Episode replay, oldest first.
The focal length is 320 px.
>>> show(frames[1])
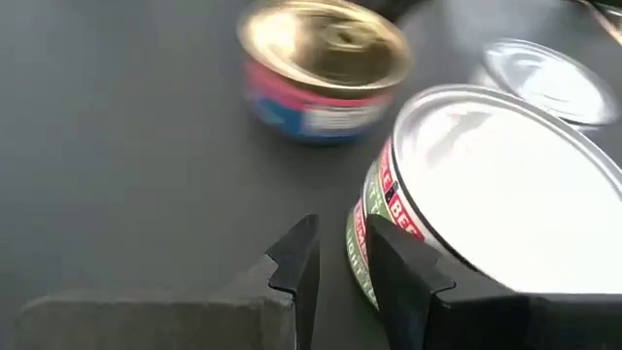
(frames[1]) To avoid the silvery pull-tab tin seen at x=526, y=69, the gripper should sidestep left.
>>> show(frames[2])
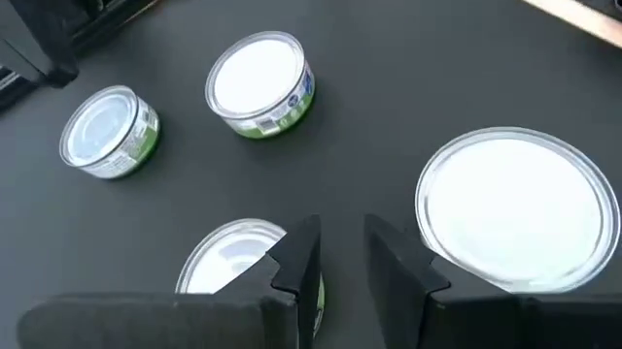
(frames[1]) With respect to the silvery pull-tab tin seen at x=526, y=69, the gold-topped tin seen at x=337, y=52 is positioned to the left in the frame.
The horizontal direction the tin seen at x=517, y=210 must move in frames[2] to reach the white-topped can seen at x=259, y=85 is left.
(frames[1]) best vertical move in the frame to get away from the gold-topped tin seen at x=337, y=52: down
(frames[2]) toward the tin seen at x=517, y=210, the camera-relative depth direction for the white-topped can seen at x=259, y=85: closer
